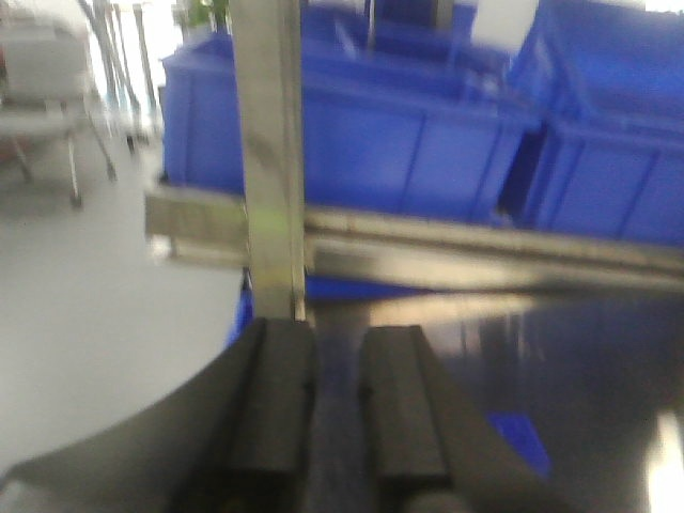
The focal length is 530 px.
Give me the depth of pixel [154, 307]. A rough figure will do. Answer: about 184 centimetres
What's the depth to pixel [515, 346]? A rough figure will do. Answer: about 57 centimetres
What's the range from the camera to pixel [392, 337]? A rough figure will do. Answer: about 11 centimetres
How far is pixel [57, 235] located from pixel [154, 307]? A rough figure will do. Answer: about 79 centimetres
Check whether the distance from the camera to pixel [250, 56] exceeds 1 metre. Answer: nope
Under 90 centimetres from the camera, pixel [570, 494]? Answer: yep
